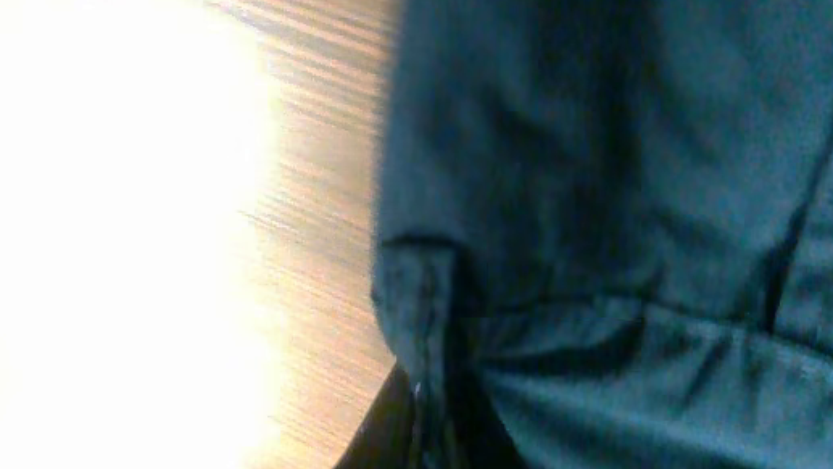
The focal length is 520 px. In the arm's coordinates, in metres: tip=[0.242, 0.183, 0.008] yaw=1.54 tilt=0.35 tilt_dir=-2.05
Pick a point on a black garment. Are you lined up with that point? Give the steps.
Black garment: pixel (663, 265)
Going straight down, the gripper lands at: (453, 340)
Error right in the image ~ 0.039 m
Error up in the image ~ 0.019 m
Image right, in the arm's axes = (cos(yaw), sin(yaw)) = (cos(1.54), sin(1.54)) = (0.031, 1.000)
Image up, in the arm's axes = (-sin(yaw), cos(yaw)) = (-1.000, 0.031)
Move = error right * image right + error up * image up = 0.039 * (0.031, 1.000) + 0.019 * (-1.000, 0.031) = (-0.018, 0.040) m
Target = tip + move = (0.242, 0.183) + (-0.018, 0.040) = (0.224, 0.223) m
Distance to move = sqrt((-0.018)**2 + 0.040**2) = 0.044 m
Lined up (within 0.02 m)? 0.044 >= 0.02, so no
